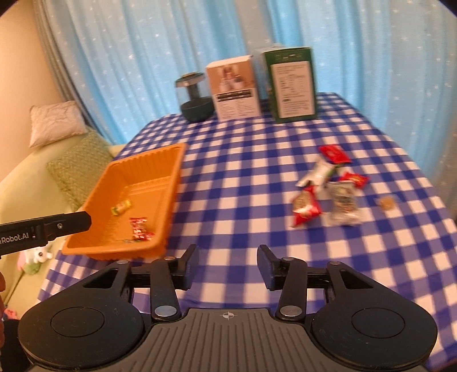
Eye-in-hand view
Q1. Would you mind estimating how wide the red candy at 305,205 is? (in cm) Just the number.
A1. 3.8

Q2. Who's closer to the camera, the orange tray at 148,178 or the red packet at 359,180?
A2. red packet

